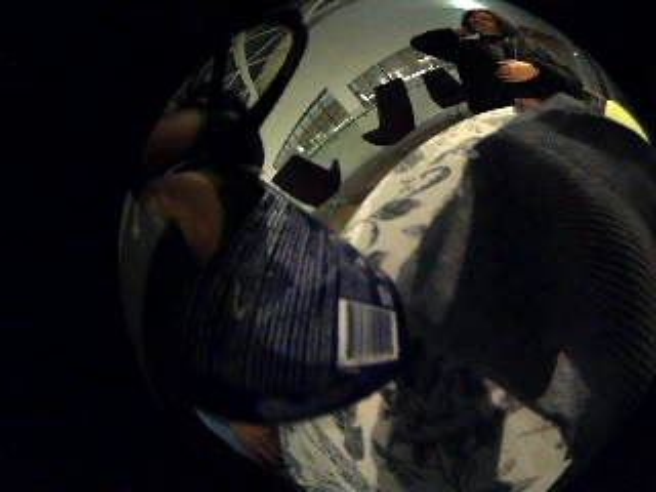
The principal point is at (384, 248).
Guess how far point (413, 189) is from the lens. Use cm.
About 18.8 centimetres.
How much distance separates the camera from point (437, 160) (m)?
Close to 0.189 metres.
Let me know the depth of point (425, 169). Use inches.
I'd estimate 7.7 inches.
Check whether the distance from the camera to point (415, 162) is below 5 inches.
no
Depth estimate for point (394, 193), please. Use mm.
It's 211 millimetres away.
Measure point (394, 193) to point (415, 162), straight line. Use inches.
That's roughly 2.5 inches.
